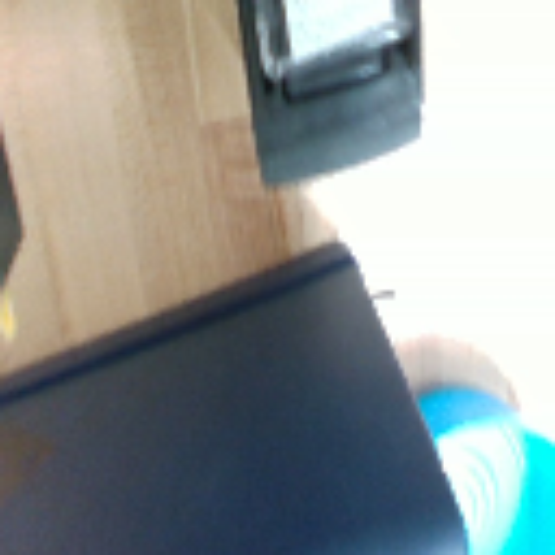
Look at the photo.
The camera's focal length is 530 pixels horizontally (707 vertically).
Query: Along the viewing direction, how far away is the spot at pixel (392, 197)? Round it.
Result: It's 10 in away.
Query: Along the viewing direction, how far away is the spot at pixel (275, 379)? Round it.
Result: It's 7 in away.
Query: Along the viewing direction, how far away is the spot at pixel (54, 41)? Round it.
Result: It's 10 in away.
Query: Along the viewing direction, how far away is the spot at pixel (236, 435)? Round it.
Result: It's 7 in away.
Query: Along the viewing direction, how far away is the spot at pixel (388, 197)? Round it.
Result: It's 10 in away.
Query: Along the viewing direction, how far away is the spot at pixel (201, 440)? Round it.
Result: It's 7 in away.
